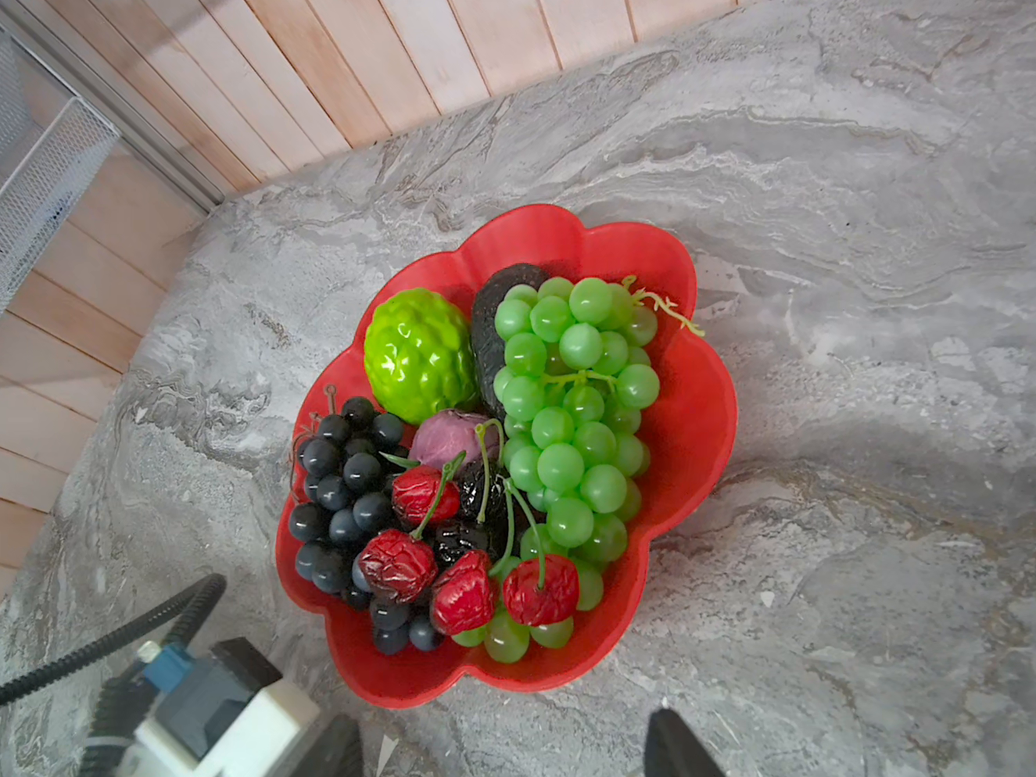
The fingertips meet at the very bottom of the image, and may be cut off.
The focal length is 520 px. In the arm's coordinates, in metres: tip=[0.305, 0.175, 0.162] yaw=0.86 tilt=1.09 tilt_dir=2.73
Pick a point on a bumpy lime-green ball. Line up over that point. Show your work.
Bumpy lime-green ball: at (421, 363)
Where the gripper would land: (679, 757)
Error right in the image ~ -0.087 m
Error up in the image ~ 0.170 m
Image right, in the arm's axes = (cos(yaw), sin(yaw)) = (cos(0.86), sin(0.86)) = (0.652, 0.758)
Image up, in the arm's axes = (-sin(yaw), cos(yaw)) = (-0.758, 0.652)
Move = error right * image right + error up * image up = -0.087 * (0.652, 0.758) + 0.170 * (-0.758, 0.652) = (-0.186, 0.045) m
Goal = tip + move = (0.305, 0.175) + (-0.186, 0.045) = (0.119, 0.220) m
Distance to move = sqrt((-0.186)**2 + 0.045**2) = 0.191 m
Lined up already (within 0.02 m)? 0.191 >= 0.02, so no
